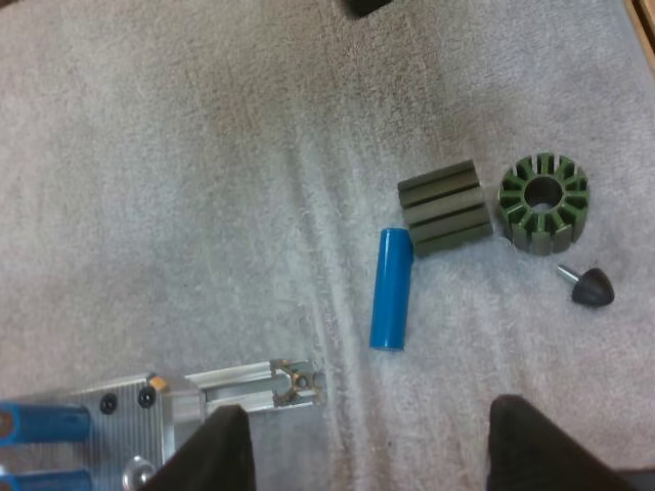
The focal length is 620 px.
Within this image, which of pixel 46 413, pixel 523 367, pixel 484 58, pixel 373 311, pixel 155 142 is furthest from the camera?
pixel 155 142

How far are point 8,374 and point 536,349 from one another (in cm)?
32.8

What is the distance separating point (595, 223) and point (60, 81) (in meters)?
0.377

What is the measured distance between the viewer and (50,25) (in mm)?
475

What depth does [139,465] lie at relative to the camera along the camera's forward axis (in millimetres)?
298

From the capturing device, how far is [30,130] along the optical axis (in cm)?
45.5

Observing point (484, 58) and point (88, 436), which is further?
point (484, 58)

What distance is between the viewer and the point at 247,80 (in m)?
0.406

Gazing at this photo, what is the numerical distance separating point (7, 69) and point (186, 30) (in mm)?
155

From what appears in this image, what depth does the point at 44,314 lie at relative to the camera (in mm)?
410

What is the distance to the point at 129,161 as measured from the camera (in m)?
0.419

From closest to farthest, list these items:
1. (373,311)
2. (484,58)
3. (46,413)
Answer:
1. (46,413)
2. (373,311)
3. (484,58)

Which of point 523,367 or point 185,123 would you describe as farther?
point 185,123

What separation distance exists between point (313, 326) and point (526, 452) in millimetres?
261

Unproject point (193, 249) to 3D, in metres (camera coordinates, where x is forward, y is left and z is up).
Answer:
(0.388, 0.091, 0.005)

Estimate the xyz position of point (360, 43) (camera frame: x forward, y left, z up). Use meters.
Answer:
(0.387, -0.013, 0.132)

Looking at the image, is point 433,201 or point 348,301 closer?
point 433,201

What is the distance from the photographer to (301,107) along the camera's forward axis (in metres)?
0.388

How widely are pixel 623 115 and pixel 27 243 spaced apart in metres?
0.381

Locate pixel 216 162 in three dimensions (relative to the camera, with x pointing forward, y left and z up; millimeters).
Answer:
(398, 79, 60)

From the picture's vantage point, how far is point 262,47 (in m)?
0.409

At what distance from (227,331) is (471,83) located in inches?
7.93

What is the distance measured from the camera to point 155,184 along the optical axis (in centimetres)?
40.9
